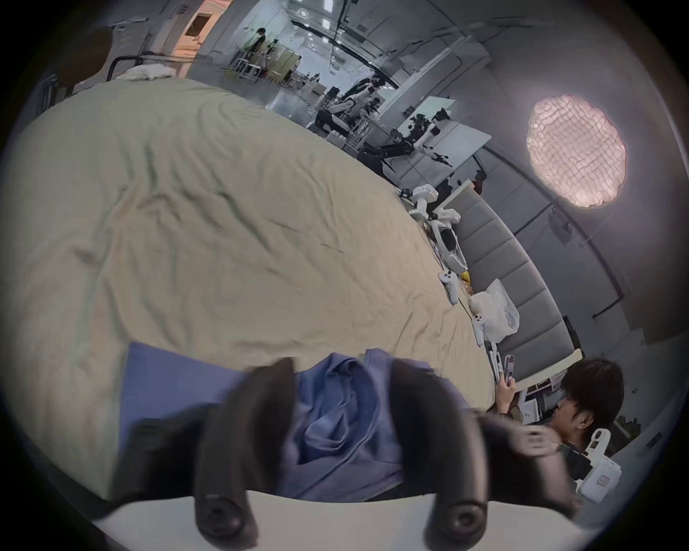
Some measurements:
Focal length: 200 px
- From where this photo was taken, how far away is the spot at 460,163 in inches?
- about 87.5 inches
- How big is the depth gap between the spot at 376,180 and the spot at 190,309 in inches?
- about 30.1 inches
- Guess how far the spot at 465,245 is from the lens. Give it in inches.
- about 39.8 inches
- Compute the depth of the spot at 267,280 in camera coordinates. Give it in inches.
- about 9.0 inches
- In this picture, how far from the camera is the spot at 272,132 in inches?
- about 19.7 inches
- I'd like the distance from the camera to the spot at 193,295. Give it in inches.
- about 6.3 inches
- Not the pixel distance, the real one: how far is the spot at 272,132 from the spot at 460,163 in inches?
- about 107.5 inches
